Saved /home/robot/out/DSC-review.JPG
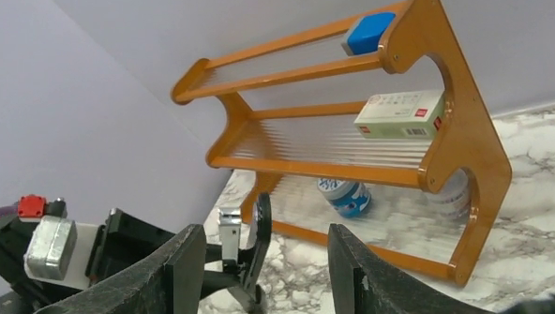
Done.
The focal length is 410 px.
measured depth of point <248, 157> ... 76.6 centimeters
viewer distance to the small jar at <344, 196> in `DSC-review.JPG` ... 64.4 centimeters
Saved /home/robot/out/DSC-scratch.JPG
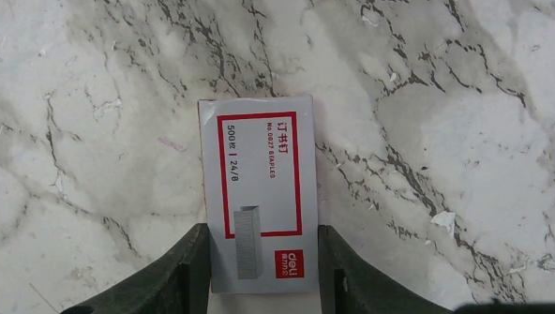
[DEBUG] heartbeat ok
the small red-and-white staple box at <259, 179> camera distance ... 14.6 centimeters
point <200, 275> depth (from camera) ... 11.6 centimeters
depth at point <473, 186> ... 14.9 centimeters
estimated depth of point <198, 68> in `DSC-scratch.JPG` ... 15.0 centimeters
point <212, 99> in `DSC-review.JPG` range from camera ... 93.1 centimeters
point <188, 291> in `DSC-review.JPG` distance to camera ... 11.9 centimeters
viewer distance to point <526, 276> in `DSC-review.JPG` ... 45.6 centimeters
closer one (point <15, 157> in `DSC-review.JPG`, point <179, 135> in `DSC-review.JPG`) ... Point <15, 157> in `DSC-review.JPG`
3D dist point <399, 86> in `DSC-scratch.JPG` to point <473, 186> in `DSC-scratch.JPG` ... 4.6 centimeters
